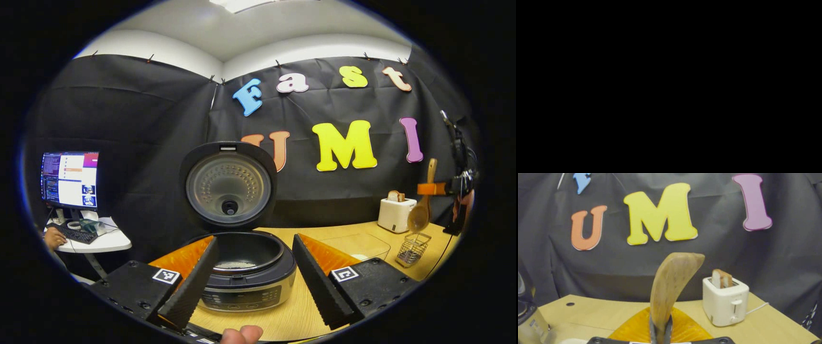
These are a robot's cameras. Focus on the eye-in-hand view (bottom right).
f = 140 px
[request] Could you estimate how far pixel (744,333) is from the camera? In inches, please. Roughly is fine. Don't use digits.
[reply] Fourteen inches.
[request] Can you see whether pixel (763,310) or pixel (714,193) is farther from the camera?
[reply] Pixel (714,193).
[request] How distant is pixel (763,310) from the white toaster at pixel (726,301)? In inches, please. Roughly is fine. Don't use digits.
[reply] Nine inches.
[request] Give me the range from the camera to the white toaster at pixel (726,301). In inches, please. Roughly is fine. Don't use digits.
[reply] Sixteen inches.
[request] Give me the depth of pixel (646,279). In inches, please. Roughly is fine. Don't use digits.
[reply] Twenty-seven inches.
